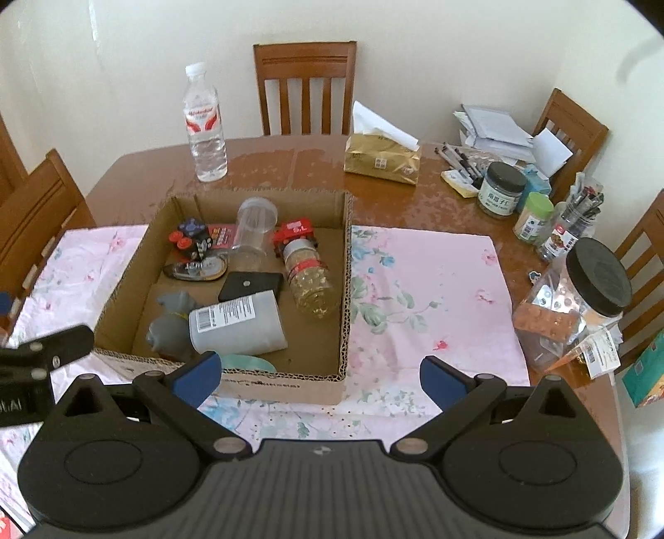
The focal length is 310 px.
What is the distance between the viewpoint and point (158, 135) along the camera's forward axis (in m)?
1.21

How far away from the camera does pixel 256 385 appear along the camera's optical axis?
248 mm

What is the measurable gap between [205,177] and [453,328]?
0.48 m

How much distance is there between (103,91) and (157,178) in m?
1.07

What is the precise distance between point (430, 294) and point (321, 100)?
3.394 ft

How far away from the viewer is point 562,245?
0.36 metres

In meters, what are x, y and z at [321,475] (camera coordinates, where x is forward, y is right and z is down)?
(0.048, 0.000, 0.034)

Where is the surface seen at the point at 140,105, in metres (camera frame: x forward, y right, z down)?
(1.064, -0.829, -0.826)

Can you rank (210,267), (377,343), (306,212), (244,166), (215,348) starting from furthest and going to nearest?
1. (244,166)
2. (306,212)
3. (210,267)
4. (377,343)
5. (215,348)

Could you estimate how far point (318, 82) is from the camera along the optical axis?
1017 mm

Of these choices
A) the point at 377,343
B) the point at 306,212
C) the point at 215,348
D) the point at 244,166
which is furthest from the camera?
the point at 244,166

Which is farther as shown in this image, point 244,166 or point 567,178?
point 567,178

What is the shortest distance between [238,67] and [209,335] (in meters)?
1.20

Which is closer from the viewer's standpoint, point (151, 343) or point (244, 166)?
point (151, 343)

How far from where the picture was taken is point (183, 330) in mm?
285

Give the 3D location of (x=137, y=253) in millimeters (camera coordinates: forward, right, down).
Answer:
(321, -219, -37)

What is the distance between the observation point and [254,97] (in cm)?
110.4

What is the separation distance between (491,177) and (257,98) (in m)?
1.06

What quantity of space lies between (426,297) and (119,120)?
5.125 ft

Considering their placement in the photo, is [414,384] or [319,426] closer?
[319,426]

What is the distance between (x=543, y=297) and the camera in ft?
1.00

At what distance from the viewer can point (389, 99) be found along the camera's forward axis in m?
1.10

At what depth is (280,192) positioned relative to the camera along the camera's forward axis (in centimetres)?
38.5
